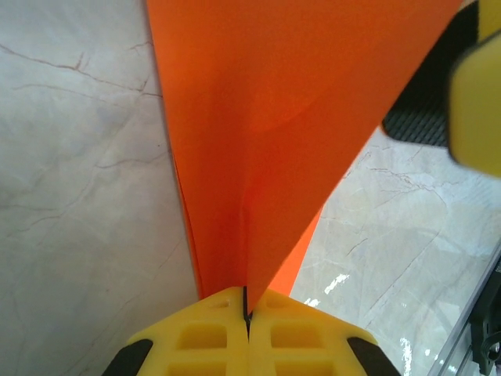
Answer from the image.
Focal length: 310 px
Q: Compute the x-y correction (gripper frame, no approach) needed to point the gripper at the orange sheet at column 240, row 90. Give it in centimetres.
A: left: 0.2cm; up: 5.9cm
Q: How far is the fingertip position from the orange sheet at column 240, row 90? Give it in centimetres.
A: 6.3cm
